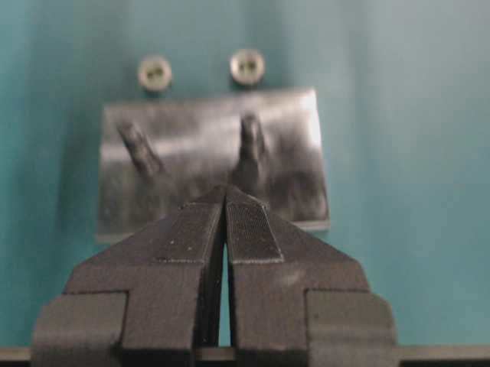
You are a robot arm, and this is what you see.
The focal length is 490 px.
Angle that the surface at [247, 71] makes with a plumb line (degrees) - 80°
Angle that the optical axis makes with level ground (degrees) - 68°
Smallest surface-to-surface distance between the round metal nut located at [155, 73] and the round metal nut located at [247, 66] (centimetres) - 4.5 cm
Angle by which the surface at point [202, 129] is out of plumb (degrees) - 89°
